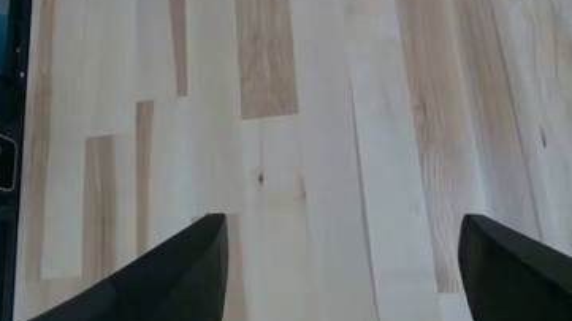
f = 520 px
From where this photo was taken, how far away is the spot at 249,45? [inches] 16.9 inches
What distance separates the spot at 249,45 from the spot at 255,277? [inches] 7.5 inches
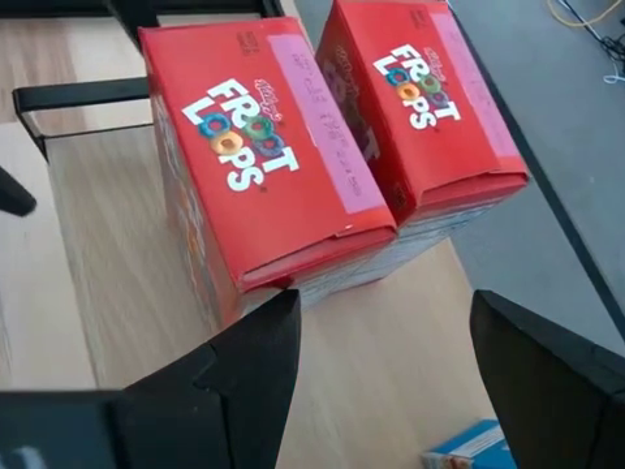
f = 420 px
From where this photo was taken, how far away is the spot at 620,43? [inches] 85.8 inches
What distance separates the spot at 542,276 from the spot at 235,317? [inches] 64.3 inches
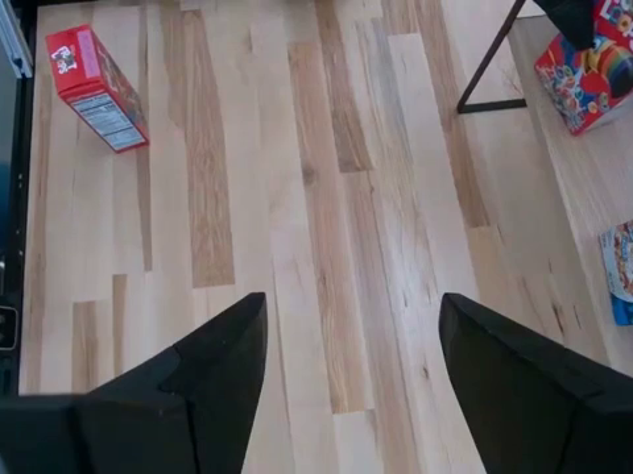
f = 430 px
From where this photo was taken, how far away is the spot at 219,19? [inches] 22.2 inches
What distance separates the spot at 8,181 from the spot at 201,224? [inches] 9.5 inches
